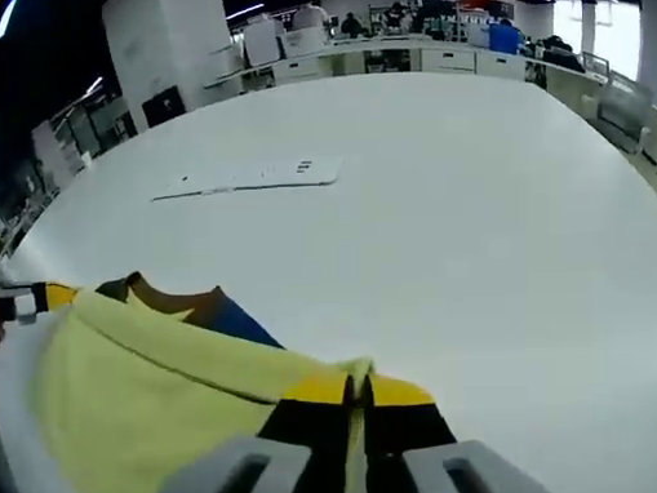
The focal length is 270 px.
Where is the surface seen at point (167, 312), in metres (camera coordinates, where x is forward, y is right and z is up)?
(0.183, -0.128, -0.052)

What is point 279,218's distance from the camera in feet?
0.789

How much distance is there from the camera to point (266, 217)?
247 mm

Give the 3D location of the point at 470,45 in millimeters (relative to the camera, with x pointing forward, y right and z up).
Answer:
(1468, 1061, 1577)

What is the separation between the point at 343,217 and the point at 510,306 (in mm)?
145

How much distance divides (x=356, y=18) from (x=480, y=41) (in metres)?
3.384

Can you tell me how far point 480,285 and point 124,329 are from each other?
264 mm

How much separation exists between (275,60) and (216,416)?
238.1 centimetres

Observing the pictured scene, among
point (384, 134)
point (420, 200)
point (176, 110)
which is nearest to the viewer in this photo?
point (420, 200)

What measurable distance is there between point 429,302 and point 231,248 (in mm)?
165

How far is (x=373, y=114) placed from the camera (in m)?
0.384

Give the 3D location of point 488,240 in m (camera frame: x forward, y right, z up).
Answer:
(0.175, 0.117, 0.004)

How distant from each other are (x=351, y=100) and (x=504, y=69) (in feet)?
5.929

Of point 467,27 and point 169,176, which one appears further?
point 467,27

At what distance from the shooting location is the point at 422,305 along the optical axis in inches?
6.05

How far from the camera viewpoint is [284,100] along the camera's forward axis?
22.04 inches

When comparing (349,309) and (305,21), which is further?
(305,21)

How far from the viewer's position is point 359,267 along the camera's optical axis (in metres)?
0.184

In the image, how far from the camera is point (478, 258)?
166 mm

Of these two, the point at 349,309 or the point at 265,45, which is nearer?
the point at 349,309

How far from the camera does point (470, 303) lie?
0.478 ft

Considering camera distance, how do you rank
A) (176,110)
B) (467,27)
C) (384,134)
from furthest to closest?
(176,110) → (467,27) → (384,134)

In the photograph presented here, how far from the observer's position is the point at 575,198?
0.597 ft
